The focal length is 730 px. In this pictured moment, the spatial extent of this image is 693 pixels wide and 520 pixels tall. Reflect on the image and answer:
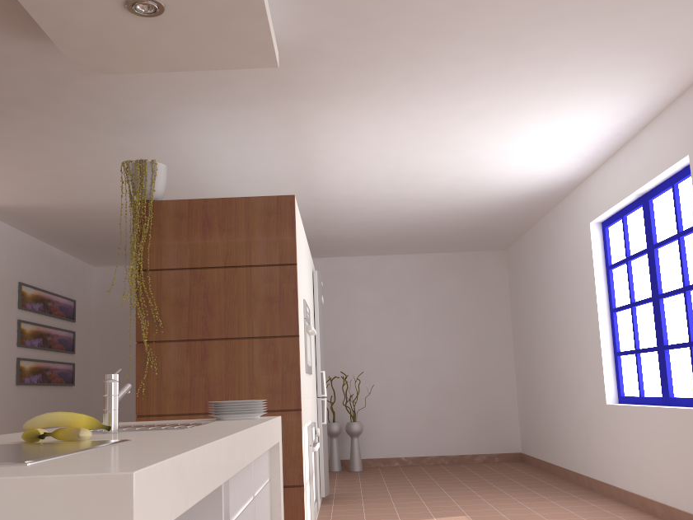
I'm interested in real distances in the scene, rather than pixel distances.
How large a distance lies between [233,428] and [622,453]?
4075 mm

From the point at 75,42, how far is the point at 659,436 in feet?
13.4

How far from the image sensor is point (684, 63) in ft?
12.5

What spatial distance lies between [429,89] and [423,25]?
0.72 metres

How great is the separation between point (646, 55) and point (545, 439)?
4672 mm

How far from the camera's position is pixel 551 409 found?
23.4ft

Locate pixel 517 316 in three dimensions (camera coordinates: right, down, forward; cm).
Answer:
(197, 65, 840)

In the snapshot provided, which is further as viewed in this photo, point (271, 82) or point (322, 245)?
point (322, 245)

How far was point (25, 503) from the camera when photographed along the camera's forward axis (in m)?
0.95

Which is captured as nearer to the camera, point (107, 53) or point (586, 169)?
point (107, 53)

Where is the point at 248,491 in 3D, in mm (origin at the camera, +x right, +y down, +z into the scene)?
(-308, 727, 2271)

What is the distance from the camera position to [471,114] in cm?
442

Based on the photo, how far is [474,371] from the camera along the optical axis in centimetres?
863

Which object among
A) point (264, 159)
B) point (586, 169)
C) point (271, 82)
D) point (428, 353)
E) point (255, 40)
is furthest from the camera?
point (428, 353)

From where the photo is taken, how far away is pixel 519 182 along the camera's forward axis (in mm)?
5931

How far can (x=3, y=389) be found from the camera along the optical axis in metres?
6.34

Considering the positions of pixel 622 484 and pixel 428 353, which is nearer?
pixel 622 484

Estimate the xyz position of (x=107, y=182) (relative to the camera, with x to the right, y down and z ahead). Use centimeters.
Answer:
(-178, -58, 545)

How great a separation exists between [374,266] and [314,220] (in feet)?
6.81

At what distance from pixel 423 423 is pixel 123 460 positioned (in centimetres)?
765

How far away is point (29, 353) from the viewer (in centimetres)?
690

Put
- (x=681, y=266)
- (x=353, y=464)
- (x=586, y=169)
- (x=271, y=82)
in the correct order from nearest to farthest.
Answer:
(x=271, y=82) < (x=681, y=266) < (x=586, y=169) < (x=353, y=464)

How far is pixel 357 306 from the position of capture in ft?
28.8
